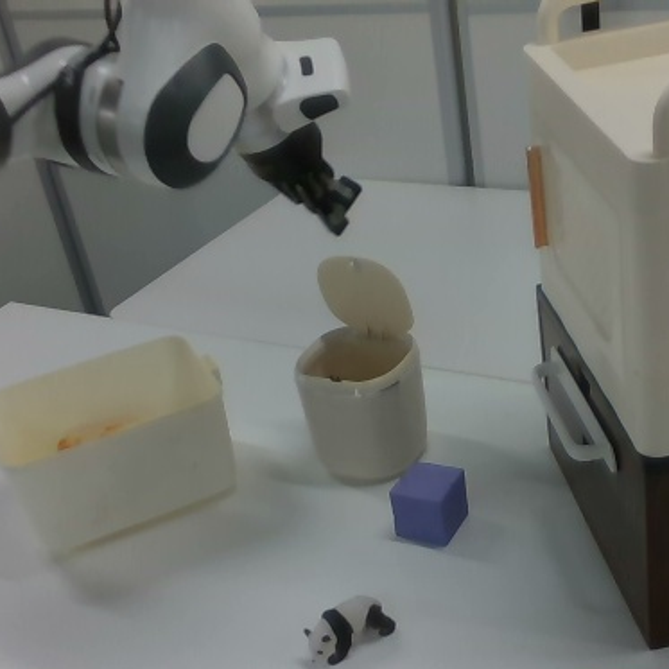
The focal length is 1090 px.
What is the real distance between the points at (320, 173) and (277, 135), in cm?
7.8
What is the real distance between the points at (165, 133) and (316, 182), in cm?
22.1
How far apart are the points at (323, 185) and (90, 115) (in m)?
0.246
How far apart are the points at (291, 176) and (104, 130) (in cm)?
20.7
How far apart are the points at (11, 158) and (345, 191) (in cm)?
30.6
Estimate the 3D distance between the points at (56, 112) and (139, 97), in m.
0.082
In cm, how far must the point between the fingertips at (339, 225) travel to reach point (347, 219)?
1.9
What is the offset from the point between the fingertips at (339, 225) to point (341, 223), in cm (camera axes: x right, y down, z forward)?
0.4, 0.2, -2.1
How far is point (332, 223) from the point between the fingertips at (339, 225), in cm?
2.2
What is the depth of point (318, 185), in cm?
102.0
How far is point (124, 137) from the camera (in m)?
0.819
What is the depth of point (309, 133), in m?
0.978
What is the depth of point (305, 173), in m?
0.999
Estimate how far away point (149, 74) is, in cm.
80.9
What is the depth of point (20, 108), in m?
0.832
